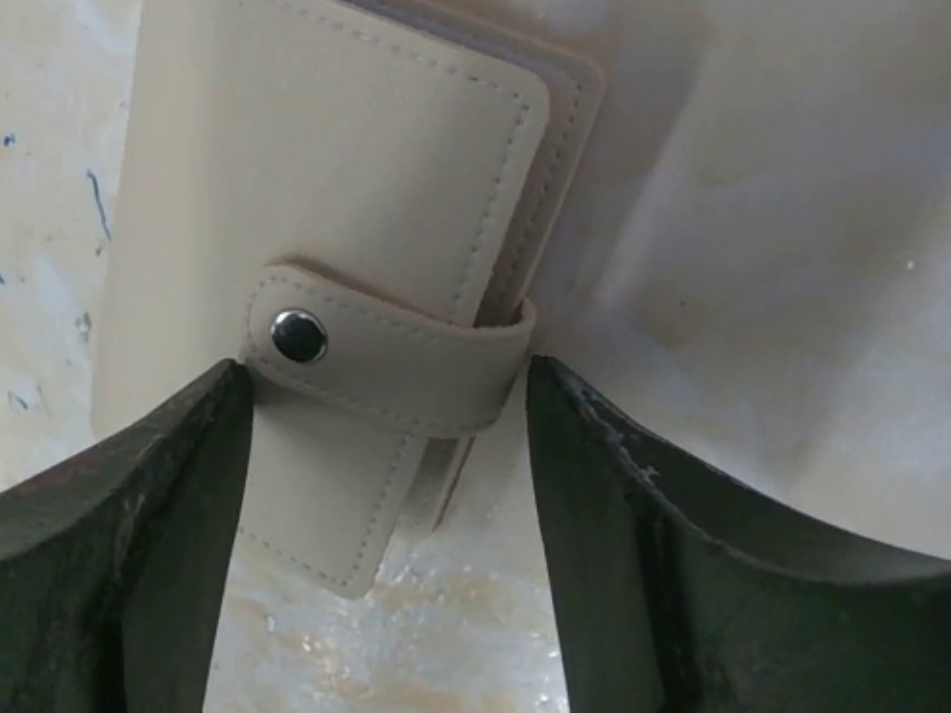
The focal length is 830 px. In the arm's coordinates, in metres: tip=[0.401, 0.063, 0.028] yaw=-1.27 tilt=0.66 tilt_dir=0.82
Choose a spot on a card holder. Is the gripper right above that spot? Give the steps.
Card holder: pixel (361, 127)
Going straight down, the gripper lands at: (389, 373)
Gap right in the image ≈ 0.002 m
Gap up in the image ≈ 0.046 m
Image right, in the arm's axes = (cos(yaw), sin(yaw)) = (cos(-1.27), sin(-1.27)) = (0.296, -0.955)
Image up, in the arm's axes = (-sin(yaw), cos(yaw)) = (0.955, 0.296)
Move = gap right * image right + gap up * image up = 0.002 * (0.296, -0.955) + 0.046 * (0.955, 0.296) = (0.045, 0.012) m
New position = tip + move = (0.401, 0.063) + (0.045, 0.012) = (0.446, 0.075) m
Distance to move = sqrt(0.045^2 + 0.012^2) = 0.047 m
Lined up (within 0.02 m)? 0.047 >= 0.02, so no
